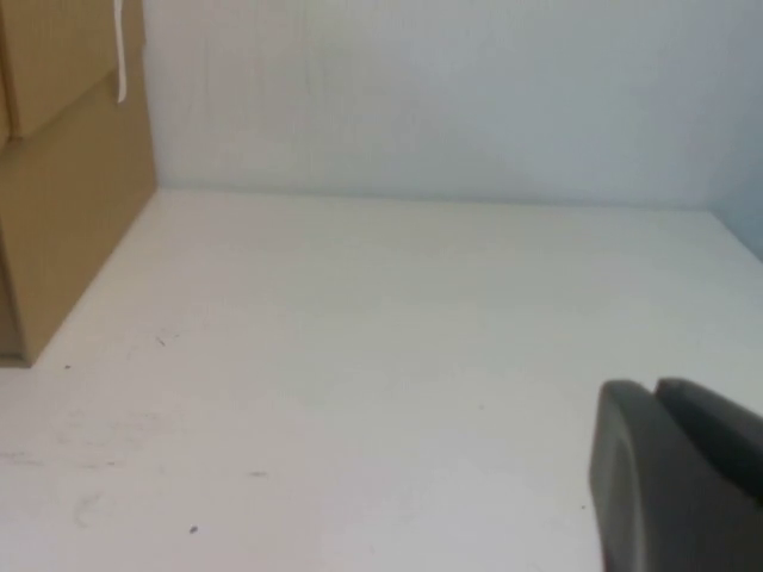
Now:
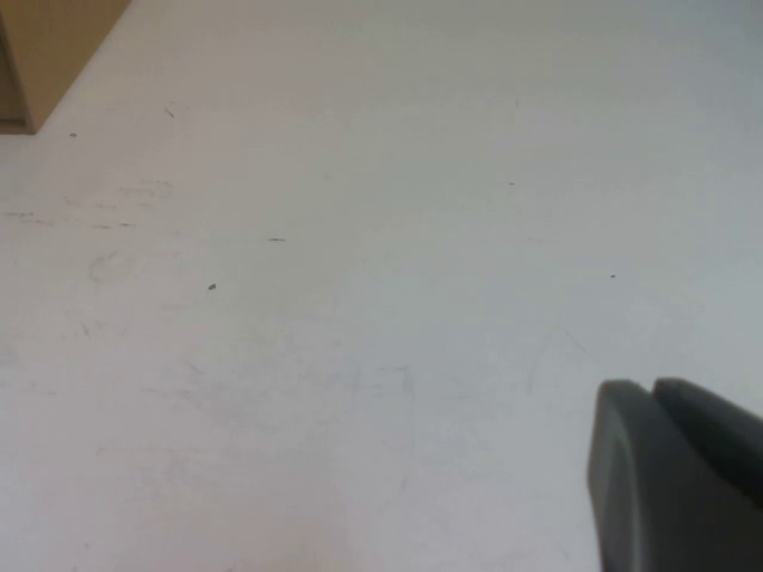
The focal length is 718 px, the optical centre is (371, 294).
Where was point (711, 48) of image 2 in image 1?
[659, 264]
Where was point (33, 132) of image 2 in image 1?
[29, 366]
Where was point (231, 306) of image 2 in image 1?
[212, 549]
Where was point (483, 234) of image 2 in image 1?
[457, 460]
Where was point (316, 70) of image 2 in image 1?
[298, 295]
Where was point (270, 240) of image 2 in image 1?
[251, 473]
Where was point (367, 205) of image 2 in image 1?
[346, 432]
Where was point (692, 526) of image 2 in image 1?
on the gripper
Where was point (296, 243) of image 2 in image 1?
[277, 476]
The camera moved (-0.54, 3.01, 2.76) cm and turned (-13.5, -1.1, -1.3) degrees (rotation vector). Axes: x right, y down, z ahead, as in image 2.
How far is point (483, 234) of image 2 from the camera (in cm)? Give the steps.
In image 1: (457, 460)
Lens distortion: small
Without the rotation = (457, 460) rotated by (13.5, 1.1, 1.3) degrees = (467, 290)
Parallax in y = 290 - 234 = 56 px
Pixels from centre = 290 - 294 = -4 px
Depth = (focal length * move down - pixels from centre * move ahead) / parallax = (718 * 3.01 - (-4) * 2.76) / 56 = (2161.18 - (-11.04)) / 56 = 2172.22 / 56 = 38.8 cm
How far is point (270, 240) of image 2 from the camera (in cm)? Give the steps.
In image 1: (251, 473)
Lens distortion: small
Without the rotation = (251, 473) rotated by (13.5, 1.1, 1.3) degrees = (266, 297)
Parallax in y = 297 - 240 = 57 px
Pixels from centre = 297 - 294 = 3 px
Depth = (focal length * move down - pixels from centre * move ahead) / parallax = (718 * 3.01 - 3 * 2.76) / 57 = (2161.18 - 8.28) / 57 = 2152.9 / 57 = 37.8 cm
